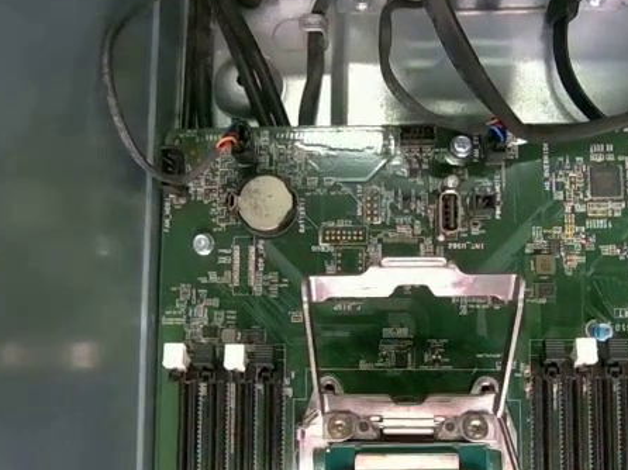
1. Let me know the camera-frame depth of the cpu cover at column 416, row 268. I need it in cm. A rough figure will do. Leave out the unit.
15
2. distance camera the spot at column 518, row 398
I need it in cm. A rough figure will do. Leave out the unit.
18
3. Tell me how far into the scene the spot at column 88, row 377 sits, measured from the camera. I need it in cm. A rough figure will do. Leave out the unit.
17
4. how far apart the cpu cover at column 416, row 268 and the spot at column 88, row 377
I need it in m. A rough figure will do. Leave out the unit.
0.10
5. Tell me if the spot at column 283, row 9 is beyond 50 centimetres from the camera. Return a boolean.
false
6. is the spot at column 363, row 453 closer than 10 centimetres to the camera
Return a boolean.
false
